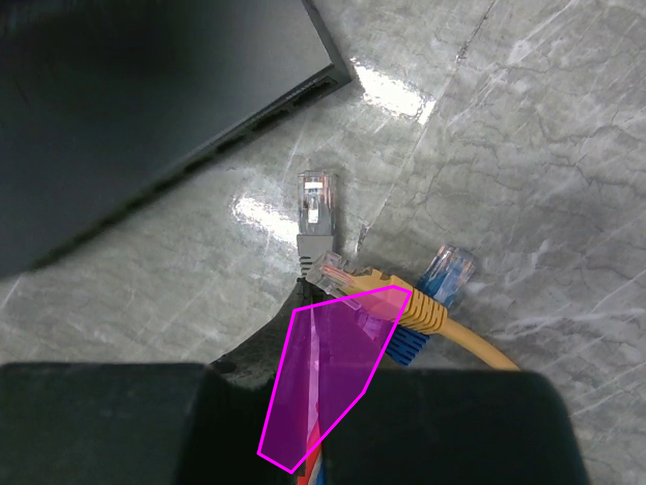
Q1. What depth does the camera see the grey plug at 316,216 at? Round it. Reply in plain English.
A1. Around 6 inches.

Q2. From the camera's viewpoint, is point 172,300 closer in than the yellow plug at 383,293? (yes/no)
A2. no

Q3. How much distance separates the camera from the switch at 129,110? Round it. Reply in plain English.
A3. Close to 5 inches.

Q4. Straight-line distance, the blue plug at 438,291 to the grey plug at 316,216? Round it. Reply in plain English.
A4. ~2 inches

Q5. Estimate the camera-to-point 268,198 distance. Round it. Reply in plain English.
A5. Its depth is about 6 inches.

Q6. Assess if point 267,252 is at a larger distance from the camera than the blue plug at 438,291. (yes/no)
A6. yes

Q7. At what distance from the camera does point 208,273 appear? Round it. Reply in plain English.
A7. Approximately 7 inches.

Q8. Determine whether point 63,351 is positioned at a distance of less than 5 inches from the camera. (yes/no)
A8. no

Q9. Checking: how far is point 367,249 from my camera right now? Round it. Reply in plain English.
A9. Approximately 6 inches.

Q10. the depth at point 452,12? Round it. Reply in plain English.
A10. Maybe 5 inches.

